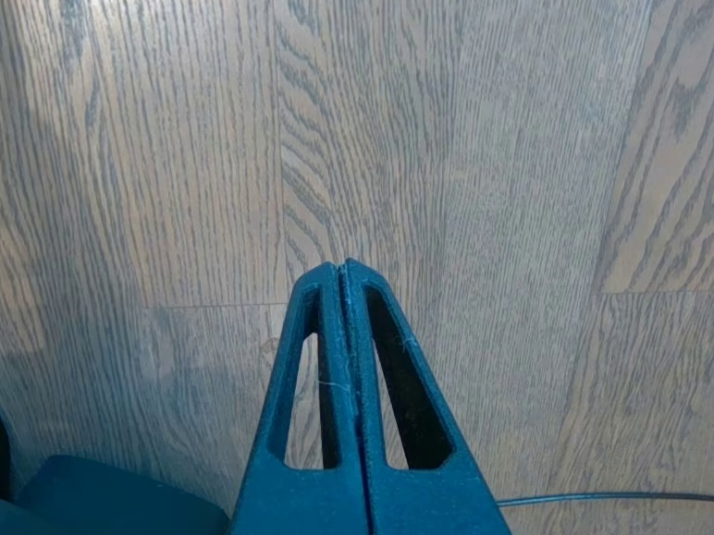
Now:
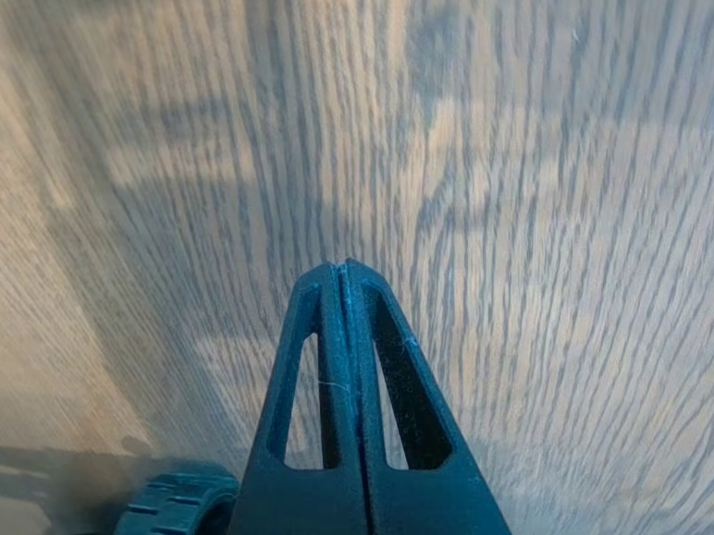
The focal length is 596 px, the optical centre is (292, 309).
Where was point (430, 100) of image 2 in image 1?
[78, 40]
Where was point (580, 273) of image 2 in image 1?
[178, 150]
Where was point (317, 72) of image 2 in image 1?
[17, 23]
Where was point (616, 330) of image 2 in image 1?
[209, 190]
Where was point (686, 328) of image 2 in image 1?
[242, 184]
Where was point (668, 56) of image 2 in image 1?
[177, 16]
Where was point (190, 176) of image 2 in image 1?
out of view
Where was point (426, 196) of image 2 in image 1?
[87, 101]
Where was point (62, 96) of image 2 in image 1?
out of view
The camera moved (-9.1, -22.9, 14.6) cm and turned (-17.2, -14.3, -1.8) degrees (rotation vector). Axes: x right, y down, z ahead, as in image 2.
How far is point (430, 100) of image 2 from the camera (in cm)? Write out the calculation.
In image 1: (78, 40)
Lens distortion: small
Without the rotation = (78, 40) rotated by (17.2, 14.3, 1.8) degrees = (222, -197)
Shift in y = -197 - 100 = -297 px
Pixels from centre = -197 - 309 = -506 px
Depth = (focal length * move down - pixels from centre * move ahead) / shift = (596 * (-22.9) - (-506) * 14.6) / (-297) = (-13648.4 - (-7387.6)) / (-297) = -6260.8 / (-297) = 21.1 cm
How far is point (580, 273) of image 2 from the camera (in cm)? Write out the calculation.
In image 1: (178, 150)
Lens distortion: small
Without the rotation = (178, 150) rotated by (17.2, 14.3, 1.8) degrees = (333, -63)
Shift in y = -63 - 273 = -336 px
Pixels from centre = -63 - 309 = -372 px
Depth = (focal length * move down - pixels from centre * move ahead) / shift = (596 * (-22.9) - (-372) * 14.6) / (-336) = (-13648.4 - (-5431.2)) / (-336) = -8217.2 / (-336) = 24.5 cm
